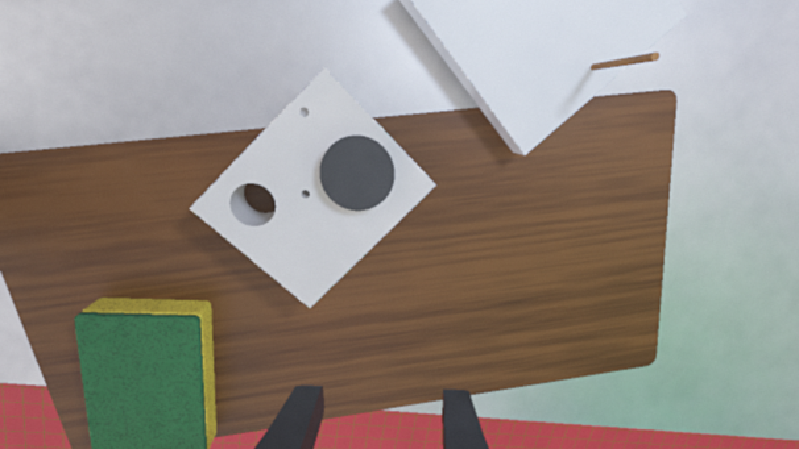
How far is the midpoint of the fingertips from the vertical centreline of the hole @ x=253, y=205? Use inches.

2.7

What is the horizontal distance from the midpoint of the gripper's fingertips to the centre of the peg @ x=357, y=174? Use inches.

1.4

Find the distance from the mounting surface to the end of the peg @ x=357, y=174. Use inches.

0.3

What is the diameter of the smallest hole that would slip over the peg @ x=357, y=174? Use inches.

1.7

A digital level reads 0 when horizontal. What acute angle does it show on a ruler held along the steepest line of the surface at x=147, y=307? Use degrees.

90

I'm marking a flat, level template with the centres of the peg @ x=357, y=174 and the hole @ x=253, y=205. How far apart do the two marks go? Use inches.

2.6

